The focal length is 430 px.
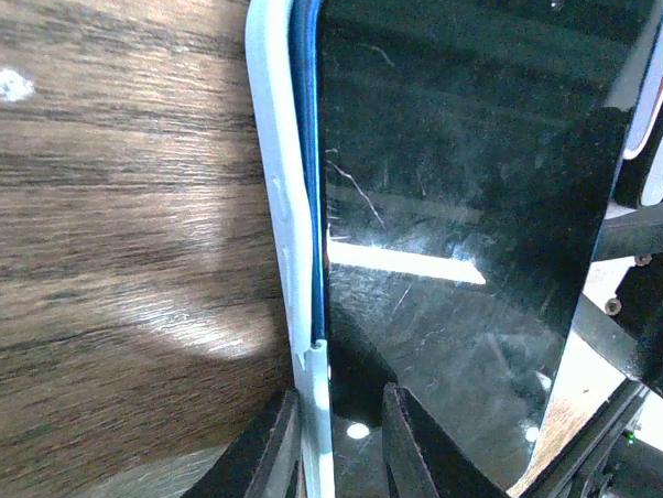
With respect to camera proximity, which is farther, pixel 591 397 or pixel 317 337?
pixel 591 397

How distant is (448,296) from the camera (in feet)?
0.314

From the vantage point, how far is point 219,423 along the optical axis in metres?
0.085

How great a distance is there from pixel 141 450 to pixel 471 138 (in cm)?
8.3

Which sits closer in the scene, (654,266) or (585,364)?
(654,266)

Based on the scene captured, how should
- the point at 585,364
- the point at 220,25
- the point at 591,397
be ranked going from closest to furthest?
the point at 220,25, the point at 585,364, the point at 591,397

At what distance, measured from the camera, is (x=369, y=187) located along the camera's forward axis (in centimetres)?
7.7

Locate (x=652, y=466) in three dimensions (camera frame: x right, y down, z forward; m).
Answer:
(0.305, 0.206, 0.397)

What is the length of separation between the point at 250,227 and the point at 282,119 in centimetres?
2.0

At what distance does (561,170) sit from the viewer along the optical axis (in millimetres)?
96

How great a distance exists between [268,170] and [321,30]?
0.075 feet

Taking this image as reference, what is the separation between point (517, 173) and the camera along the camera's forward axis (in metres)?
0.091

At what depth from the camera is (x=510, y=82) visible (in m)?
0.081

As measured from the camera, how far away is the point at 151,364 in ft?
0.235

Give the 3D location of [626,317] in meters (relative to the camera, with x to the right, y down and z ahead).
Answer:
(0.107, 0.025, 0.152)

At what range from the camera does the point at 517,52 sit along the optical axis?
0.260 feet

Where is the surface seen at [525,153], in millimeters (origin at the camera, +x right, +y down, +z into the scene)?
(41, -20, 90)

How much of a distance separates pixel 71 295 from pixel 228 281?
25 mm

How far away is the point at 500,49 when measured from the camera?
0.254 feet

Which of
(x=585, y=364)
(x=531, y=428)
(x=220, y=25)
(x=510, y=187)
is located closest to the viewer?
(x=220, y=25)

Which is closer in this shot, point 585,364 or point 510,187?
point 510,187

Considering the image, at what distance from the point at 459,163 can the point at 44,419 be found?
8.2 cm

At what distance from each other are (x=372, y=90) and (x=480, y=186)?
0.032m
